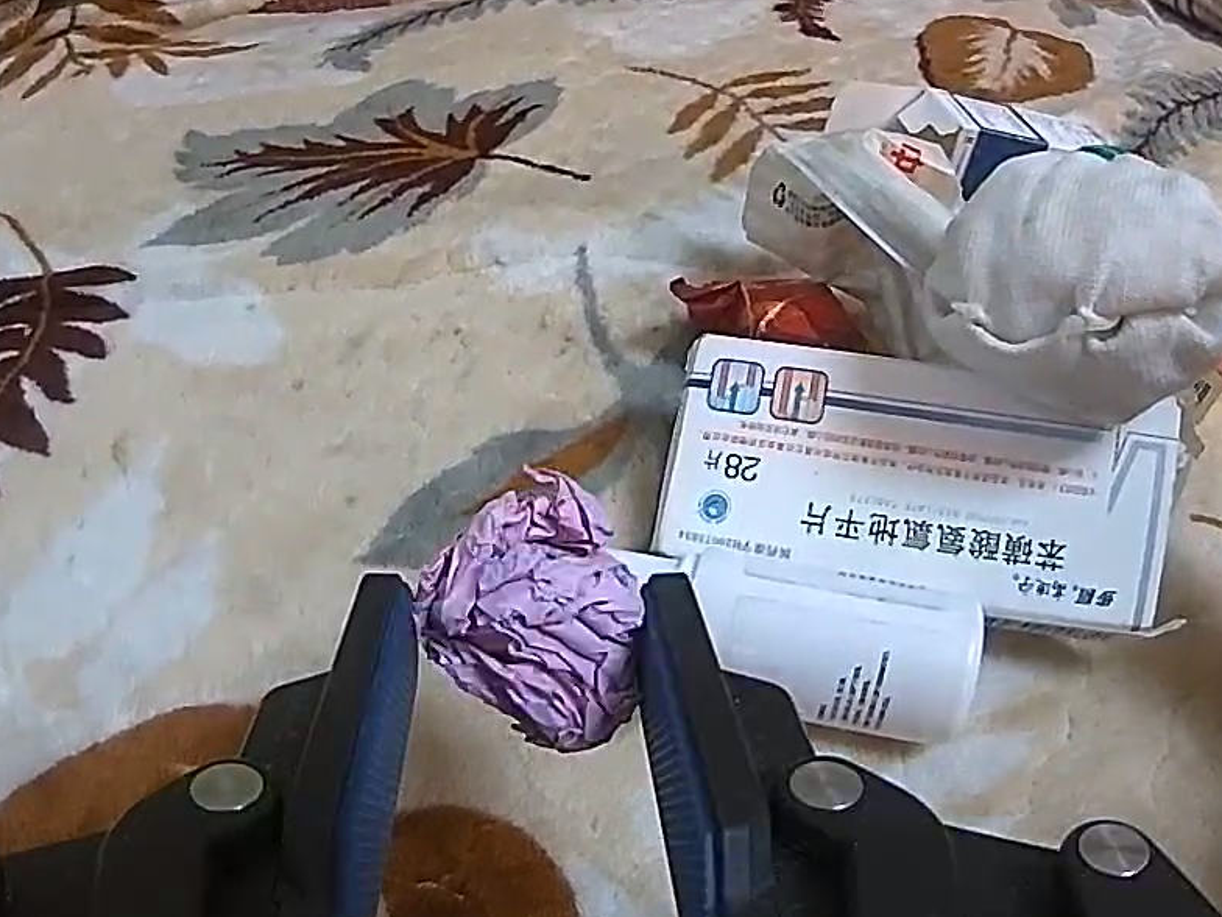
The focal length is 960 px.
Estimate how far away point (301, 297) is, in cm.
27.7
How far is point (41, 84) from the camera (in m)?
0.41
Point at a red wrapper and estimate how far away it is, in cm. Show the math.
Location: (769, 309)
Edge pixels: (672, 295), (866, 319)
Apparent size = √((866 - 672)² + (319 - 295)²) = 195 px
Actual size ≈ 5.0 cm
Depth = focal length · actual size / apparent size = 960 · 5.0 / 195 = 24.6 cm
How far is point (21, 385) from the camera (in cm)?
24.1
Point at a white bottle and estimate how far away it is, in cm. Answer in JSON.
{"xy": [862, 668], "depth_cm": 15.8}
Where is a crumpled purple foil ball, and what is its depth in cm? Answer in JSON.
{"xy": [535, 660], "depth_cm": 10.6}
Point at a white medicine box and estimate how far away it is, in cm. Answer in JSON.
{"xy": [909, 512], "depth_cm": 18.5}
